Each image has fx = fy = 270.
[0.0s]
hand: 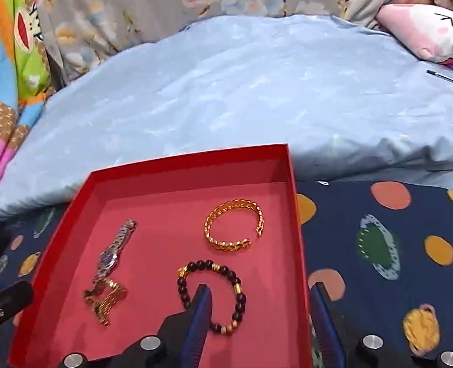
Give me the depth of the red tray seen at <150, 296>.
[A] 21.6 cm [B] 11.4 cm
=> A
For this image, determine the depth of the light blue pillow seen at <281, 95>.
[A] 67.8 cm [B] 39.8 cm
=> B
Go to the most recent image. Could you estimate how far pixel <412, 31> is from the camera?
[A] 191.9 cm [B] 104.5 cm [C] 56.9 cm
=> C
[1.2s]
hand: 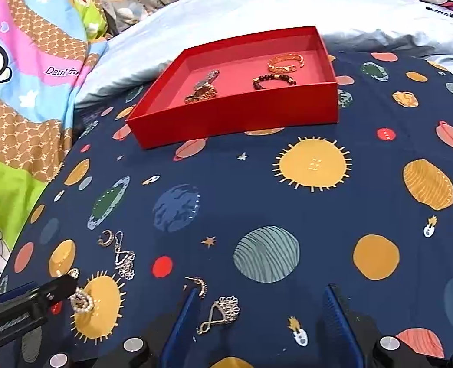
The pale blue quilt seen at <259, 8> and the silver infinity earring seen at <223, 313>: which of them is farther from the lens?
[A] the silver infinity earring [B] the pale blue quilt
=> B
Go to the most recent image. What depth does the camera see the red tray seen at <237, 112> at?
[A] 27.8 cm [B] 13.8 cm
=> A
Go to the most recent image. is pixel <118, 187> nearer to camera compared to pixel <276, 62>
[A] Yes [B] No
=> A
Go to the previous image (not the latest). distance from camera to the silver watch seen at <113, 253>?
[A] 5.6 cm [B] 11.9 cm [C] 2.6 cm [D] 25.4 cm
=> D
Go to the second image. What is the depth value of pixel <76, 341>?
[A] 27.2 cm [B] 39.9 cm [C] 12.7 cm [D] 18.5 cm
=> D
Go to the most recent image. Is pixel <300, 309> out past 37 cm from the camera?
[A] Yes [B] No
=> B
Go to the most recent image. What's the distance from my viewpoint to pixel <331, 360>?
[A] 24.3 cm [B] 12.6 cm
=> B
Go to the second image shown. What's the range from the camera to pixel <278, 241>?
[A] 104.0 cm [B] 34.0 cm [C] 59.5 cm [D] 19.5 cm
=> D
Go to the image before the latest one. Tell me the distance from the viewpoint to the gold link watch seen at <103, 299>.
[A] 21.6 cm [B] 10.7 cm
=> A
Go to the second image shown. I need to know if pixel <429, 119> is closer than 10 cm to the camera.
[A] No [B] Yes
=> A
